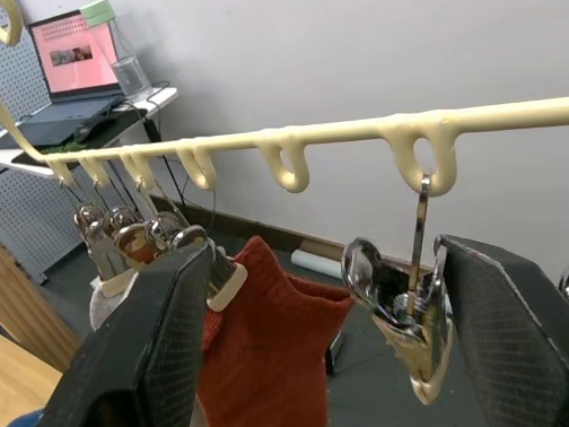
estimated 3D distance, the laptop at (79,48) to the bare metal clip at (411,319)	133.8 cm.
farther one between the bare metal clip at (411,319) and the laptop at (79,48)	The laptop.
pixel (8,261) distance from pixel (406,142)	49.5 cm.
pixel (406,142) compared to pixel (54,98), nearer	Pixel (406,142).
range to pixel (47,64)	128.9 cm.
